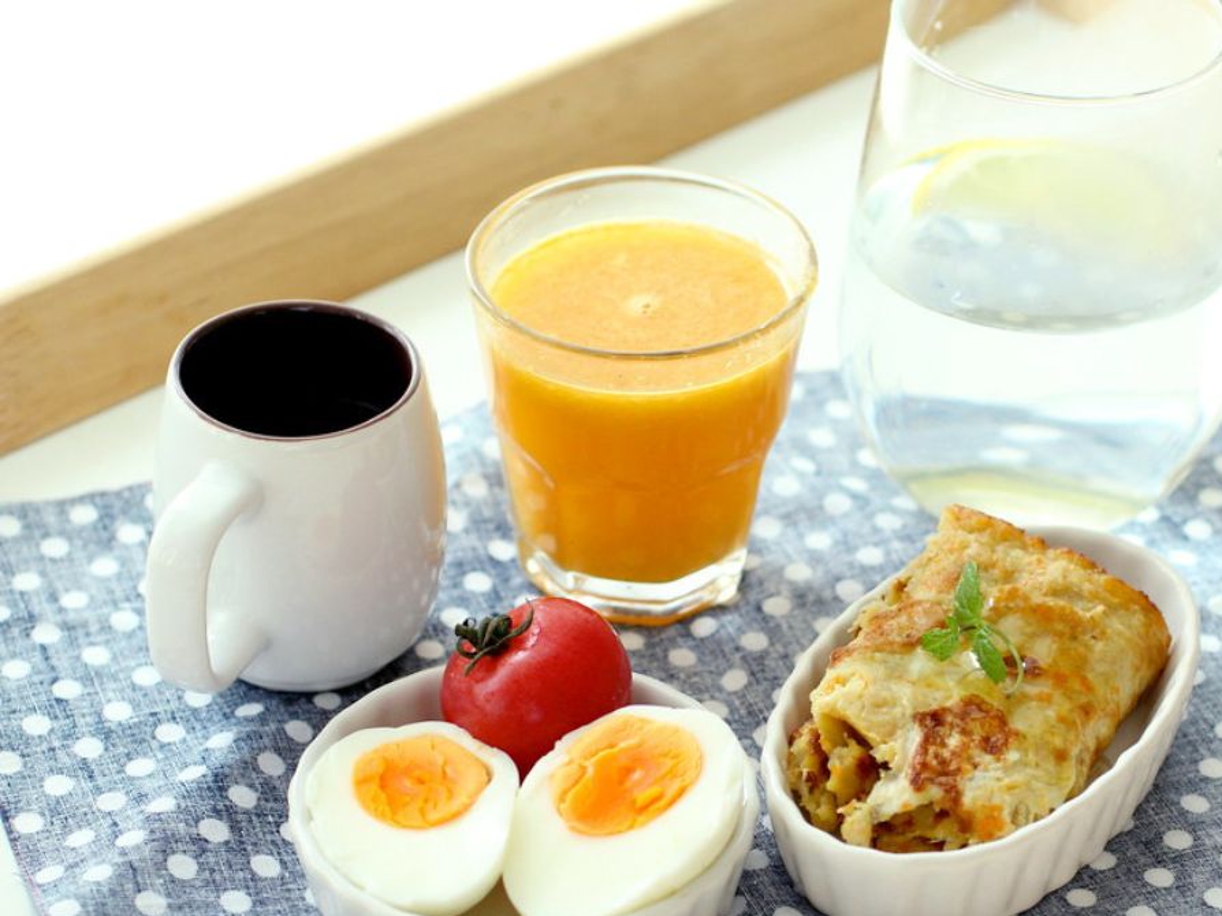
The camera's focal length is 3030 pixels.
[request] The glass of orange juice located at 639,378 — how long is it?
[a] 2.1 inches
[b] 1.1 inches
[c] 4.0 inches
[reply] c
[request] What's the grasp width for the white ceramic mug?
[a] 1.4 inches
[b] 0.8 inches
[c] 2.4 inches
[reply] c
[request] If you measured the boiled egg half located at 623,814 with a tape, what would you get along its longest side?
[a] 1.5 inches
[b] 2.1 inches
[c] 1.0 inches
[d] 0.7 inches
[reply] b
